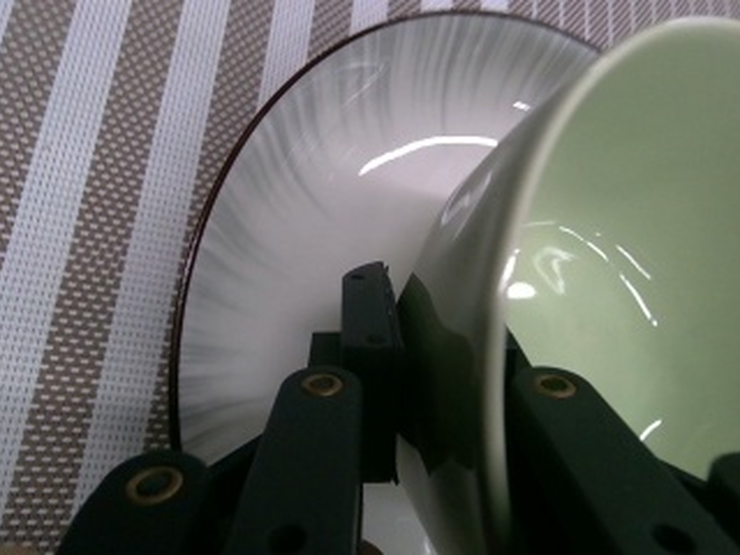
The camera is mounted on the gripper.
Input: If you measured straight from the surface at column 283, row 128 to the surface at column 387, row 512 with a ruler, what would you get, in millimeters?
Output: 84 mm
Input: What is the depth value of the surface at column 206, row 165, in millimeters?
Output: 124 mm
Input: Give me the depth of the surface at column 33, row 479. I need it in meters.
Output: 0.099 m
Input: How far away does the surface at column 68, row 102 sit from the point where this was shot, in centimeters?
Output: 11.4 cm
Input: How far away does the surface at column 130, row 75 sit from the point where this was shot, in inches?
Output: 4.7 in
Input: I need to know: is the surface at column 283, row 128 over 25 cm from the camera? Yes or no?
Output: no
